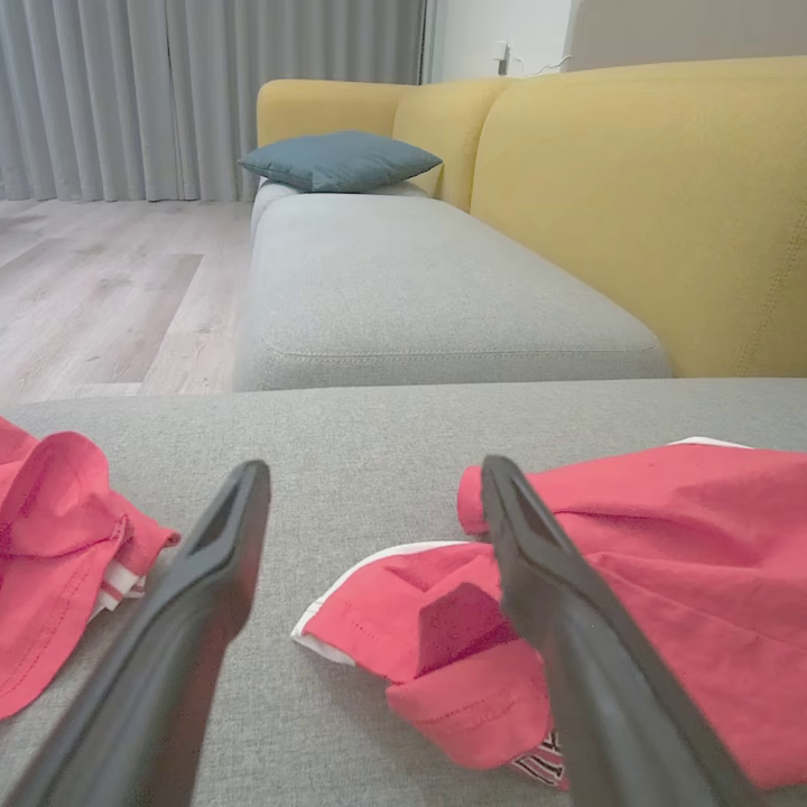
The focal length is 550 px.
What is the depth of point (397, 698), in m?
0.179
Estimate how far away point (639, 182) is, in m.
0.829
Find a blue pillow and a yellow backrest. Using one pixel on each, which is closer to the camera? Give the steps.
Blue pillow: at (344, 160), depth ~ 159.6 cm
Yellow backrest: at (768, 194), depth ~ 60.9 cm
Depths: 60.9 < 159.6
Closer: yellow backrest
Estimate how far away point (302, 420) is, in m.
0.413
